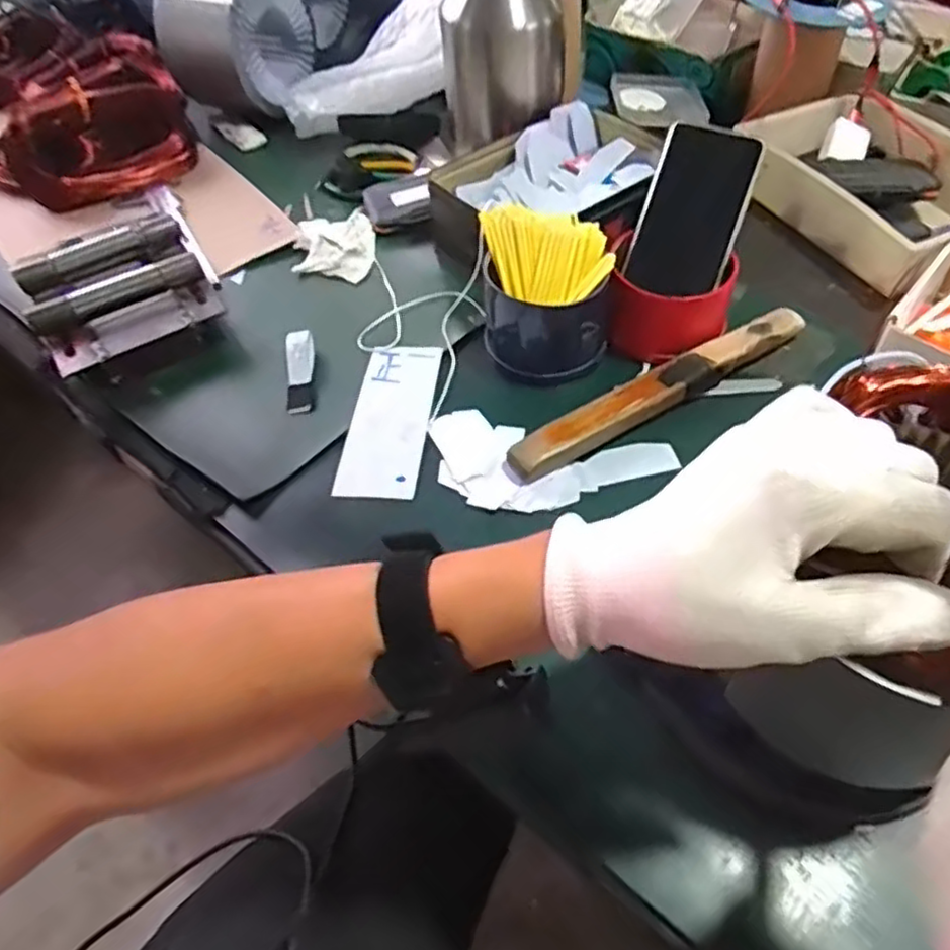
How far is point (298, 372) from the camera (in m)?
0.551
